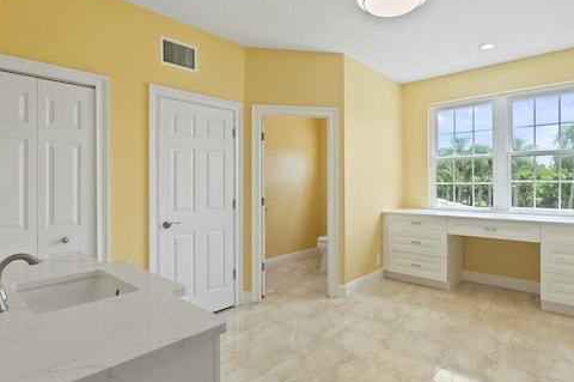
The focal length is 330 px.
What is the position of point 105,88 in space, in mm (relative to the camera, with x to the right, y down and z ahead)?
(-1320, -761, 2560)

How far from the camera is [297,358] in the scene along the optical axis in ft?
7.74

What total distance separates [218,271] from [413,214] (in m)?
2.26

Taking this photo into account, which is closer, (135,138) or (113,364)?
(113,364)

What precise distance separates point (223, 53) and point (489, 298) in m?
3.69

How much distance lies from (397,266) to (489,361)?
1.79 metres

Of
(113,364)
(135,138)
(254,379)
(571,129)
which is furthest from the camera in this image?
(571,129)

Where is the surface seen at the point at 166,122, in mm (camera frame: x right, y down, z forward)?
(-1003, -581, 2903)

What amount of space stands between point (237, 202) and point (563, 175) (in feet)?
11.4

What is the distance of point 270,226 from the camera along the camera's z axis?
504cm

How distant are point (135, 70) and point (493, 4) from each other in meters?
2.85

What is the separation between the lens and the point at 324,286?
394cm

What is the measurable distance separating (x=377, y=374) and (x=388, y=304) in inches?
49.6

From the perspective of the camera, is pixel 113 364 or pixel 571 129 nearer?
pixel 113 364

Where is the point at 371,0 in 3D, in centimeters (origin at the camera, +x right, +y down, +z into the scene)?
(52, -116, 197)

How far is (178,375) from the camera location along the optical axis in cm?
89

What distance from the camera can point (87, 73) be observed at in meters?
2.47

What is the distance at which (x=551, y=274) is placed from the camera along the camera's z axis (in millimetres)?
2901

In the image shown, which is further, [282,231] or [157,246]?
[282,231]

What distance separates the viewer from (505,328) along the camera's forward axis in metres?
2.66

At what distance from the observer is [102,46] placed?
2.56 meters

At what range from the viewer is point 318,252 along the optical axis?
5644 mm

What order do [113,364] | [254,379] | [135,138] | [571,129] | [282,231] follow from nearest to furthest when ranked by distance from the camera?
[113,364] < [254,379] < [135,138] < [571,129] < [282,231]
